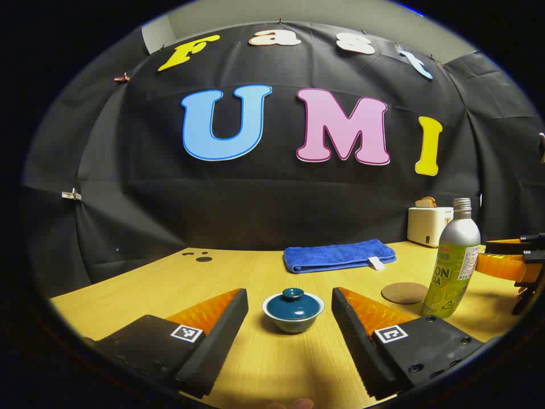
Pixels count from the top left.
Between the round brown coaster at (404, 292) and the small teacup at (293, 312), which is nearer the lens? Return JSON. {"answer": "small teacup"}
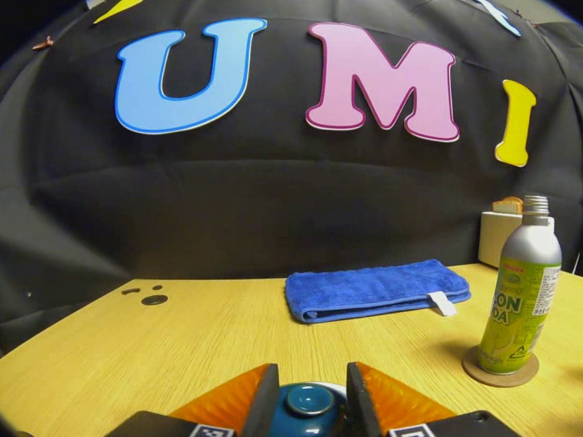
Between the point at (528, 278) and the teacup lid at (309, 416), which is nearer the lens? Return JSON. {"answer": "teacup lid at (309, 416)"}
